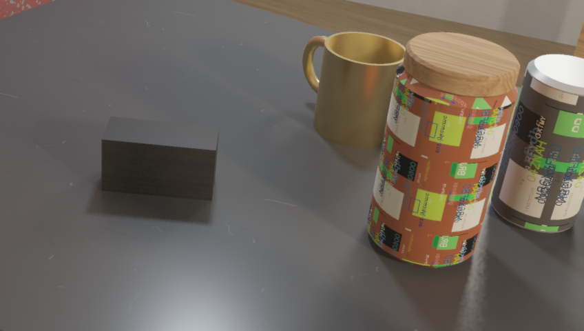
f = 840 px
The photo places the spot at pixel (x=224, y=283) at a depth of 54.4 cm.
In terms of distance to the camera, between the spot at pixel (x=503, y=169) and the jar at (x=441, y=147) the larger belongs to the spot at pixel (x=503, y=169).
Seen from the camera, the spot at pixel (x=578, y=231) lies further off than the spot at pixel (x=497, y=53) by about 10.1 cm.
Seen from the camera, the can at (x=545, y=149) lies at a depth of 60.3 cm.
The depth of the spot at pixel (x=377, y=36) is 74.3 cm.
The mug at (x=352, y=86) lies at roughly 69.6 cm from the camera.
